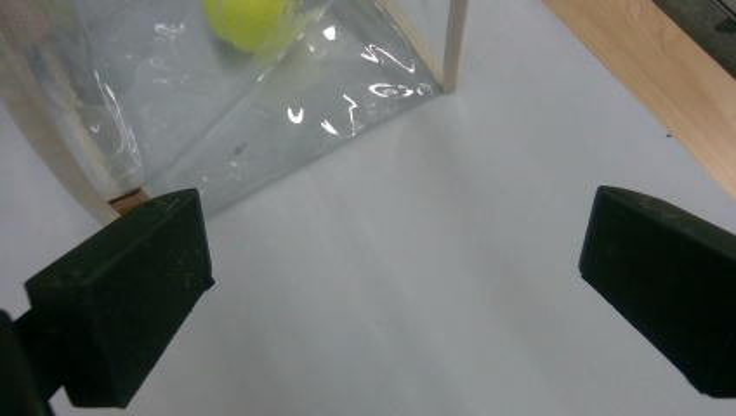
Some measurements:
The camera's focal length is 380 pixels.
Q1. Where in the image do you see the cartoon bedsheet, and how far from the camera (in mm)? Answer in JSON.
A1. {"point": null, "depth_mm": null}

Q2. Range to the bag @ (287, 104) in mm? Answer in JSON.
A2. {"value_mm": 279}

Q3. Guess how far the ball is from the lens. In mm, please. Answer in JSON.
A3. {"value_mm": 260}

